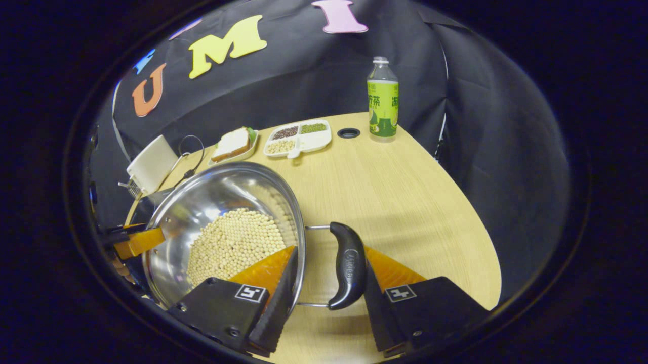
Input: What distance separates the surface at (341,241) from the camera? Give it in inches.
Output: Seen from the camera, the surface at (341,241) lies at a depth of 4.6 inches.
Input: Depth to the surface at (415,279), please. Give it in inches.
Output: Relative to the camera, the surface at (415,279) sits at a depth of 3.0 inches.
Input: Depth ordering question: the surface at (390,194) in front of the surface at (433,99) relative to the camera?
Output: yes
Input: As seen in the photo, which lies farther from the camera: the surface at (256,82) or the surface at (305,168)?
Output: Looking at the surface at (256,82) and the surface at (305,168), the one further back is the surface at (256,82).
Input: How far from the camera would you say the surface at (444,185) is? Give it in inches.
Output: Along the camera's viewing axis, the surface at (444,185) is 8.3 inches out.
